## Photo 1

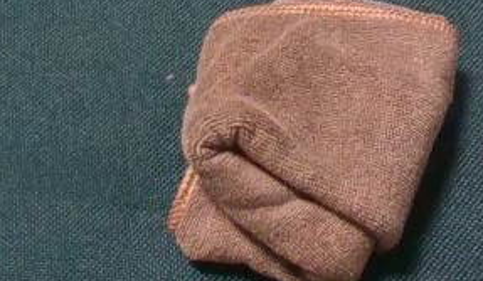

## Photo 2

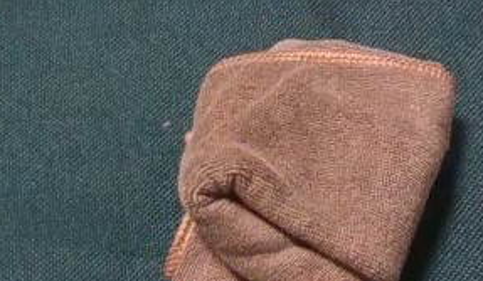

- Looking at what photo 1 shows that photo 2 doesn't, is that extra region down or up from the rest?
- down
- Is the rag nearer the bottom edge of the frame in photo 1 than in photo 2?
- no
